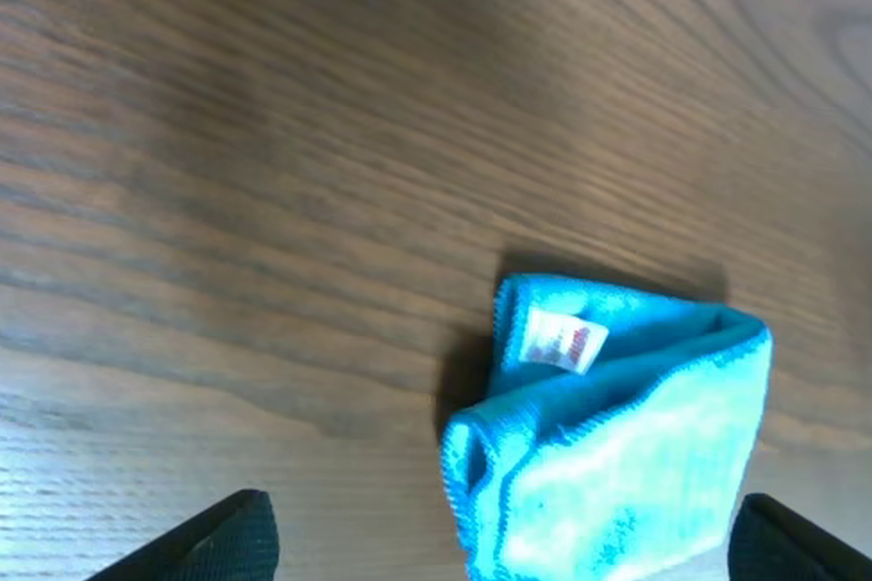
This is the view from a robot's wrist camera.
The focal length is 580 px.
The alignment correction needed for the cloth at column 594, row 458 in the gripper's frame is 37 mm to the right and 70 mm down.
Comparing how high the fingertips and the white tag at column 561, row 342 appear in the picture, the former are lower.
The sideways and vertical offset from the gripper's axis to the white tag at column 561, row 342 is 25 mm to the right and 34 mm down.
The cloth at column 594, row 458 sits 127 mm from the gripper's fingertips.
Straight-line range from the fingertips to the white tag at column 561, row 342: 132 mm.
